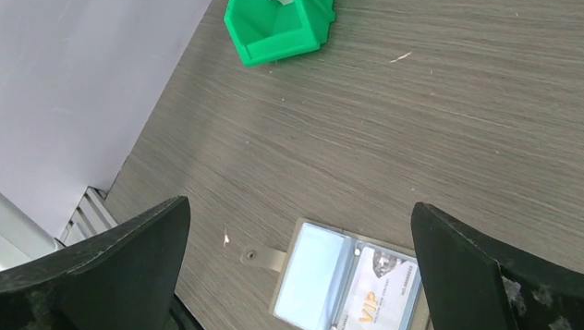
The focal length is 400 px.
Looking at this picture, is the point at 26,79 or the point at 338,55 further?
the point at 26,79

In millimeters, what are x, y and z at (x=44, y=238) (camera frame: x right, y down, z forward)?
(-264, 78, 431)

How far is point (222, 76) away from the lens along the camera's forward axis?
613 mm

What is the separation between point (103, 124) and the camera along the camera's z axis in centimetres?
73.5

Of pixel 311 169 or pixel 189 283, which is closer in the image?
pixel 311 169

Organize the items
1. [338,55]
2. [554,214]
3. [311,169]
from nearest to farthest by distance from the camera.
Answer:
[554,214] < [311,169] < [338,55]

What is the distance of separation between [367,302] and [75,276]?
0.302 metres

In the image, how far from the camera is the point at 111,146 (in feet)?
2.492

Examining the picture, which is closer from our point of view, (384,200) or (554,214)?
(554,214)

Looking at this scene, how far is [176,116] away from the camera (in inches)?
25.84

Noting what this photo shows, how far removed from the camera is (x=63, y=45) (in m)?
0.647

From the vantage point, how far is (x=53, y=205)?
73.5 centimetres

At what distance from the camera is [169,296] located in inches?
5.31

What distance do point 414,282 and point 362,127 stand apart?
169 mm

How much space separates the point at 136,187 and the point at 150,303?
0.585 meters

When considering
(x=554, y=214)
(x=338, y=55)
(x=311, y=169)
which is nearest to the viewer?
(x=554, y=214)

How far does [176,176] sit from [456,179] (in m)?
0.406

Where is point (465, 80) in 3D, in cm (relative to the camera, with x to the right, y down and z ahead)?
(16.2, -7.9, 36.7)

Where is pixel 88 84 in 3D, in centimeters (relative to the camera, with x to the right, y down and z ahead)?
(-34.9, -13.8, 69.2)

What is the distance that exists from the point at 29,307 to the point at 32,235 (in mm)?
421

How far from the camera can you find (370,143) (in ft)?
1.342

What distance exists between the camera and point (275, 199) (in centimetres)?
46.5

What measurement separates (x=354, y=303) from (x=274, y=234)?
130 mm
